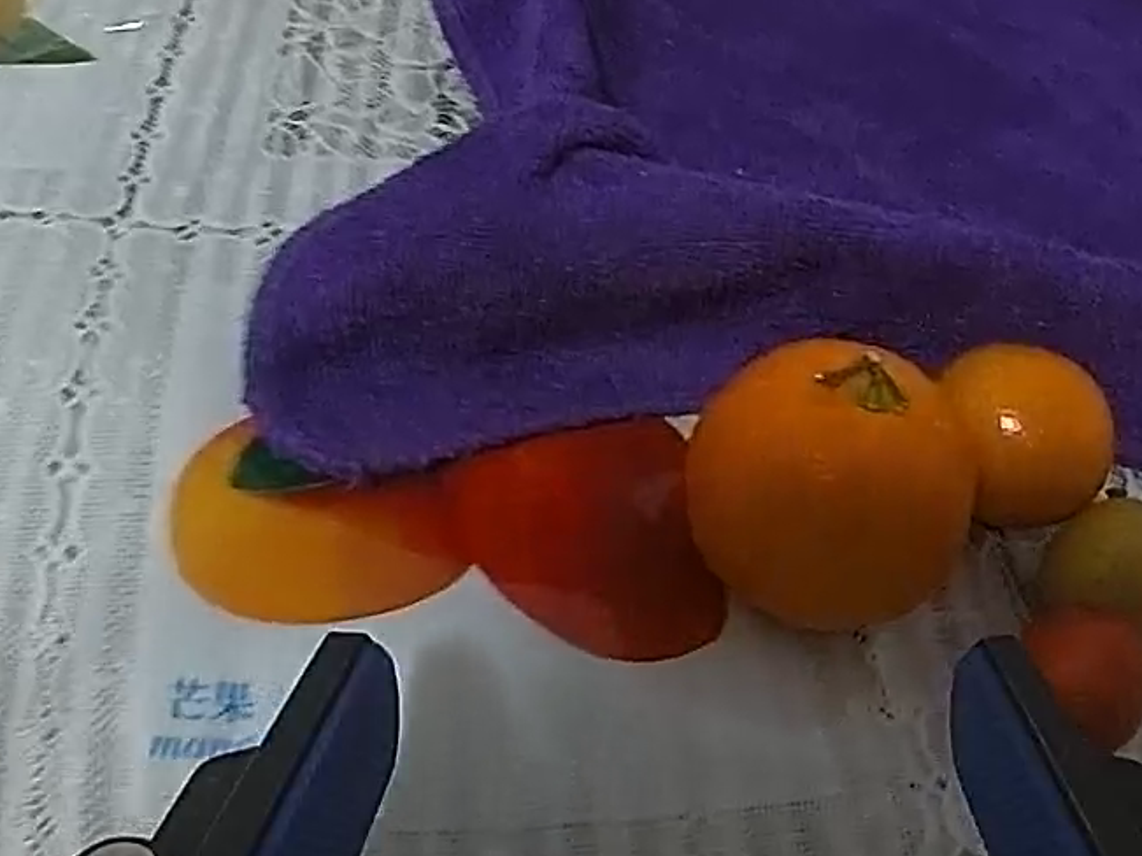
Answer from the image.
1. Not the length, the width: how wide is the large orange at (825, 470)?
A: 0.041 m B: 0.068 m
A: 0.041 m
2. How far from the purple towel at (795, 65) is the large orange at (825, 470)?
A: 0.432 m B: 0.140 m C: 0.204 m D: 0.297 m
B: 0.140 m
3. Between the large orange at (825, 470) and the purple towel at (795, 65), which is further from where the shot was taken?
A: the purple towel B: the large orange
A: the purple towel
